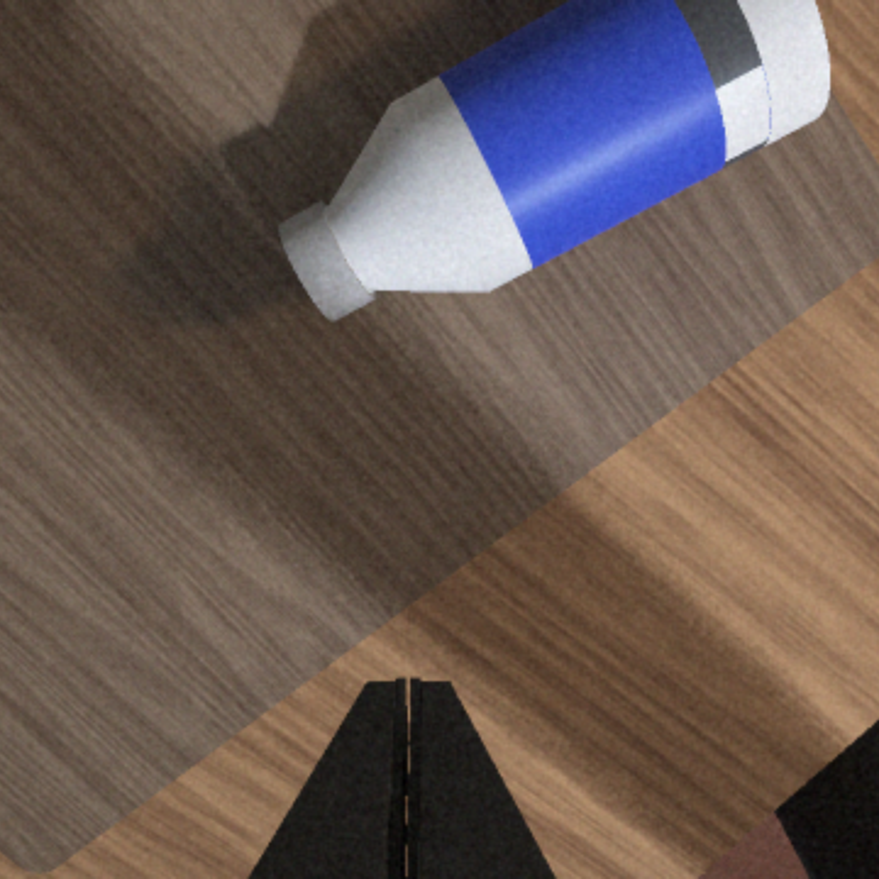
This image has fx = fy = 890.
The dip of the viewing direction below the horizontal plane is 72 deg.
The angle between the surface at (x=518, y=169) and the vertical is 87 deg.
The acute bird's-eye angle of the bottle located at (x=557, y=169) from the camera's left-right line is 28 deg.
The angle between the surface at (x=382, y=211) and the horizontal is 33 deg.
